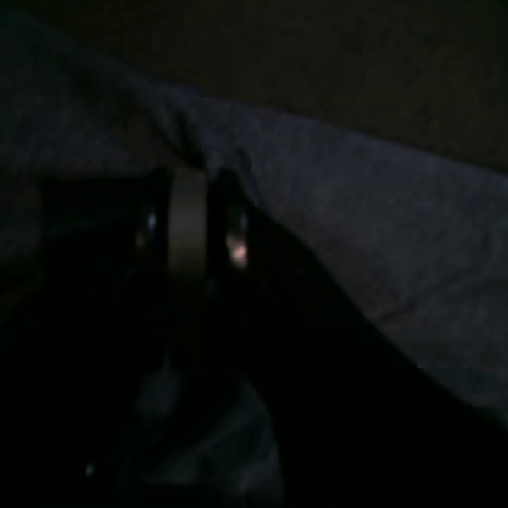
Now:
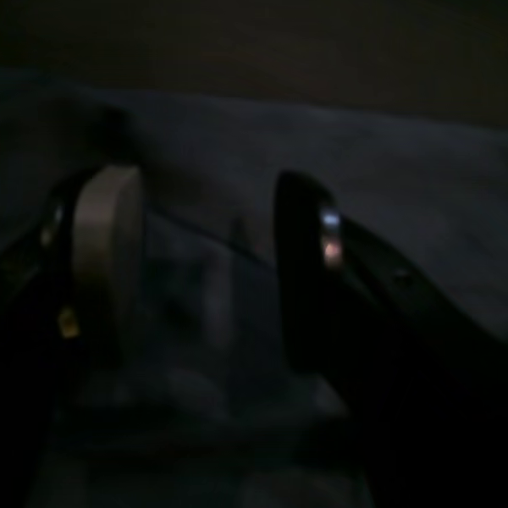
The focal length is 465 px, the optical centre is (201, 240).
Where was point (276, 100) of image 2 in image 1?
[476, 180]
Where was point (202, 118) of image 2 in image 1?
[380, 183]
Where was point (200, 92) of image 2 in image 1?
[385, 150]
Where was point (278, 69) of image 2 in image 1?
[490, 143]
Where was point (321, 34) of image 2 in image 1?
out of view
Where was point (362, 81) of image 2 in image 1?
out of view
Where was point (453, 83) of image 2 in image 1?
out of view
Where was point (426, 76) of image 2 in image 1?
out of view
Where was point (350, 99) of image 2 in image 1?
out of view
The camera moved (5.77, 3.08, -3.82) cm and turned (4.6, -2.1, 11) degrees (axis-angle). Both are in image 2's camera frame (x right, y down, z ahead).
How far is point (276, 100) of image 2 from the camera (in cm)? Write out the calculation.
Match in image 1: (476, 180)
Lens distortion: small
Without the rotation = (476, 180) rotated by (-4.6, 2.1, -11) degrees = (483, 163)
Shift in x = 483 − 276 = 207 px
Pixels from centre = 483 − 201 = 282 px
Depth = (focal length × move right − pixels from centre × move ahead) / shift = (465 × 5.77 − 282 × (-3.82)) / 207 = (2683.05 − (-1077.24)) / 207 = 3760.29 / 207 = 18.2 cm
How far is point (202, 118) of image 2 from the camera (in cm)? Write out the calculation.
Match in image 1: (380, 183)
Lens distortion: small
Without the rotation = (380, 183) rotated by (-4.6, 2.1, -11) degrees = (387, 185)
Shift in x = 387 − 202 = 185 px
Pixels from centre = 387 − 201 = 186 px
Depth = (focal length × move right − pixels from centre × move ahead) / shift = (465 × 5.77 − 186 × (-3.82)) / 185 = (2683.05 − (-710.52)) / 185 = 3393.57 / 185 = 18.3 cm
